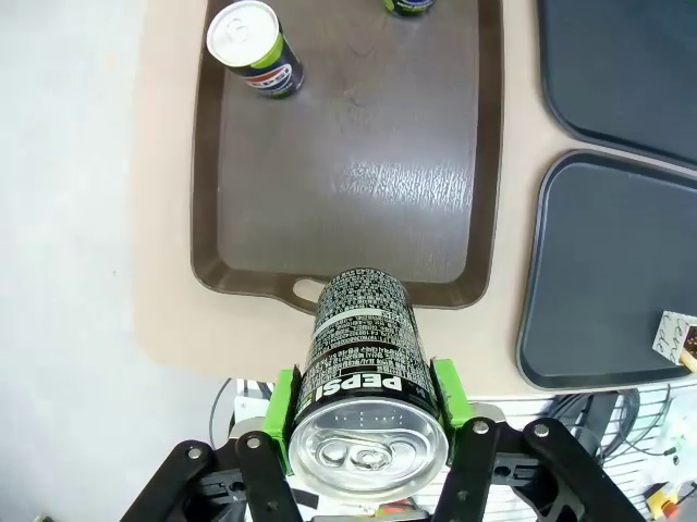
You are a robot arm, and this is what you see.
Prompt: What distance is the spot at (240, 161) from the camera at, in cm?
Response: 36.7 cm

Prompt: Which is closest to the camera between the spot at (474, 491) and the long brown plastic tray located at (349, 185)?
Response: the spot at (474, 491)

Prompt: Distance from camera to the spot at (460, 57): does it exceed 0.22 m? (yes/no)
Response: yes

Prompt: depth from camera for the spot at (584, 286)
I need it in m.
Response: 0.376 m

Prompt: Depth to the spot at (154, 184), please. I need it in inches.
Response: 14.9 in

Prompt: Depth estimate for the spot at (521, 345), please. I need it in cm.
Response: 38.9 cm

